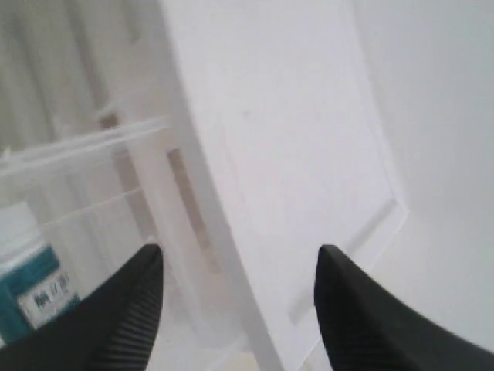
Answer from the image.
For the next grasp on the bottle at [30, 287], shift left or shift right?
[A] left
[B] right
A
To have my jaws aim straight at the bottle at [30, 287], which way in my camera view: up or down?
[A] up
[B] down
B
How much does the wrist need to advance for the fingertips to be even with the bottle at [30, 287]?
[A] 4.4 centimeters
[B] 8.3 centimeters
[C] 2.4 centimeters
A
